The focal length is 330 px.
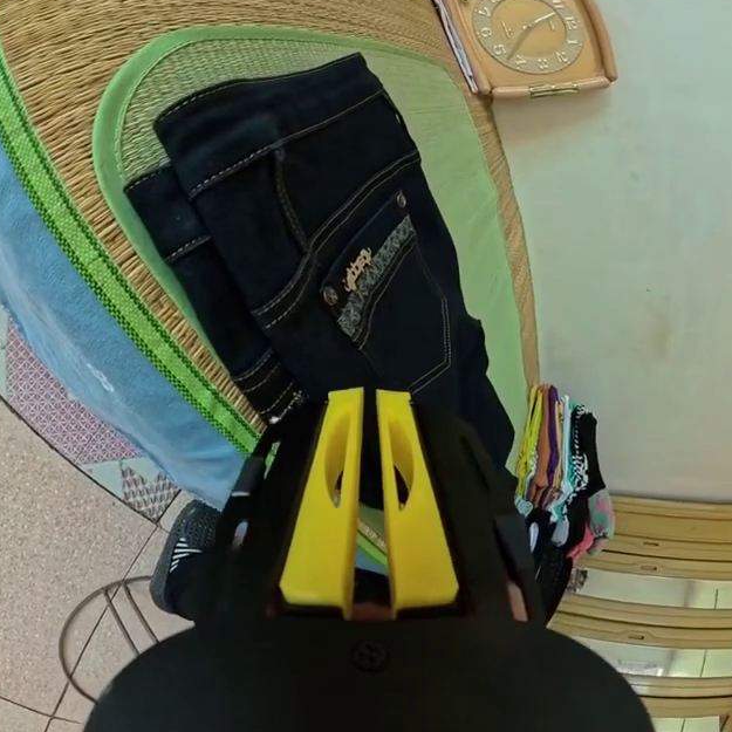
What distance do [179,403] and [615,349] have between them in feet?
4.43

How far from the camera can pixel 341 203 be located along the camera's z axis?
0.23 metres

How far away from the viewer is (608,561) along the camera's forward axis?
3.953ft

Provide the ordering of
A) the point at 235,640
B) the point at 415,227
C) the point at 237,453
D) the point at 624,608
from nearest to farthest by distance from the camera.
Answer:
the point at 235,640 < the point at 237,453 < the point at 415,227 < the point at 624,608

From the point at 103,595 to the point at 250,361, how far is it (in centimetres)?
82.9

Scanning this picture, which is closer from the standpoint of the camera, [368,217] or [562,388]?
[368,217]

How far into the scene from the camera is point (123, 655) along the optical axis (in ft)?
1.60

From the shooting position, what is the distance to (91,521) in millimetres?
512

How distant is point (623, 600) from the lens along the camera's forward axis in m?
1.05

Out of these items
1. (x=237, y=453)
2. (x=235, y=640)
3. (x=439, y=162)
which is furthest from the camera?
(x=439, y=162)

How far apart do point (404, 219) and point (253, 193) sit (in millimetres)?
185

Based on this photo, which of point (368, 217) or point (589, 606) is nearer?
point (368, 217)

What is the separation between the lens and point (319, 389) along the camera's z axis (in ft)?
0.67

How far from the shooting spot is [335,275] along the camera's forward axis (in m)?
0.22

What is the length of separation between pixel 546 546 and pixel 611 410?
672 mm

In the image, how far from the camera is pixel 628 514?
1.32 metres

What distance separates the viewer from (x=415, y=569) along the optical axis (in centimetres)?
6.1

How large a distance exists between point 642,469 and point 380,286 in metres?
1.81

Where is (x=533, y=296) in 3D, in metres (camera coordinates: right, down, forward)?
(0.596, -0.259, 1.085)

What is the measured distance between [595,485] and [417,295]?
0.96 metres

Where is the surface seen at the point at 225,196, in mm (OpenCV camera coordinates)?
(-65, -81, 136)

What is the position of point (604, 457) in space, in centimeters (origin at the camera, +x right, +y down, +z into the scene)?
(122.7, 43.3, 137.3)

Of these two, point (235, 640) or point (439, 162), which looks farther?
point (439, 162)
